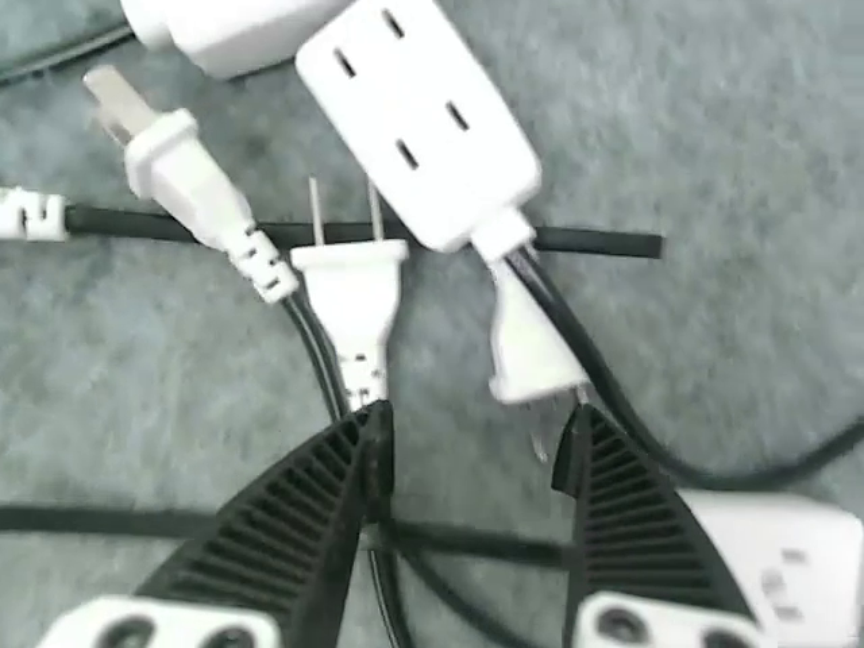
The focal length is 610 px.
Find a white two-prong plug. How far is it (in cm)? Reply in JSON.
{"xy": [353, 277], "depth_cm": 12.8}
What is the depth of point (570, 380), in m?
0.134
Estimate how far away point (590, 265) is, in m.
0.150
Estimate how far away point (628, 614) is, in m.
0.074
